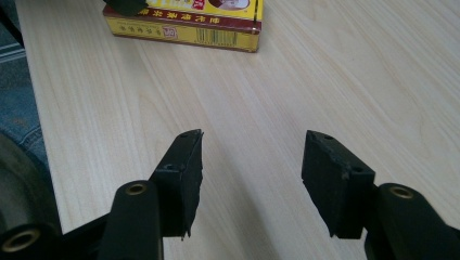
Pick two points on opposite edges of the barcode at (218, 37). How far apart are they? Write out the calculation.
True size ≈ 3.1 cm
Opposite edges: (197, 35), (236, 39)
Size in pixels = √((236 - 197)² + (39 - 35)²) = 39 px
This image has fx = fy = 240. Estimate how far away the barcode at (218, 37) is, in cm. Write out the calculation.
Depth = focal length · true size / size in pixels = 240 · 3.1 / 39 = 19.1 cm
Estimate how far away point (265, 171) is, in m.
0.155
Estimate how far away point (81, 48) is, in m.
0.191
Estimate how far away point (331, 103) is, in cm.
17.8
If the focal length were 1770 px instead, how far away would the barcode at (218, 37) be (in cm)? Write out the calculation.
Depth = focal length · true size / size in pixels = 1770 · 3.1 / 39 = 140.7 cm
